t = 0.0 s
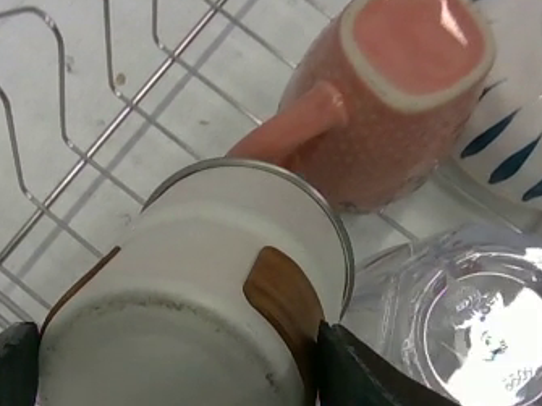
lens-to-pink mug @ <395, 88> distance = 7.5 inches.
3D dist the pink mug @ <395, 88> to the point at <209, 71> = 5.6 inches.
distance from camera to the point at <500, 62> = 9.7 inches.
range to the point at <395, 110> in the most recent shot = 7.6 inches.
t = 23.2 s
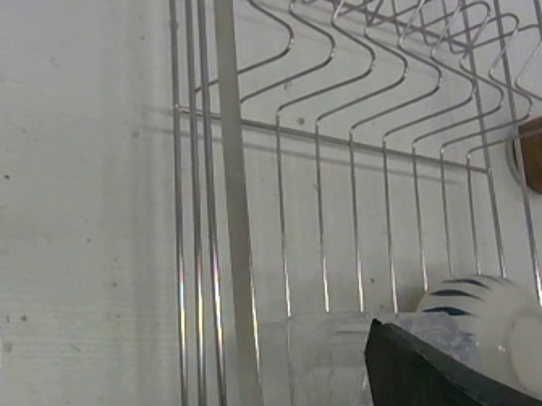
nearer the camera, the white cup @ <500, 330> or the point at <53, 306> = The point at <53, 306>.
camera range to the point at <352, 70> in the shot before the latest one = 7.7 inches.
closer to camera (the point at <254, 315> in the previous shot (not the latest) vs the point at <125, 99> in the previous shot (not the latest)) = The point at <254, 315> in the previous shot (not the latest).
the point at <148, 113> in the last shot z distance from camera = 14.9 inches.
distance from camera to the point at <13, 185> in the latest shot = 12.5 inches.
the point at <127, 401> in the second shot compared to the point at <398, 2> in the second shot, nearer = The point at <127, 401> in the second shot.
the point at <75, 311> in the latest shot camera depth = 12.6 inches.
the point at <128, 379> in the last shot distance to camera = 12.8 inches.
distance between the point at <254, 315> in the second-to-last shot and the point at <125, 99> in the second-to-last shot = 7.8 inches.
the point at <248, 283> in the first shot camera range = 5.5 inches.
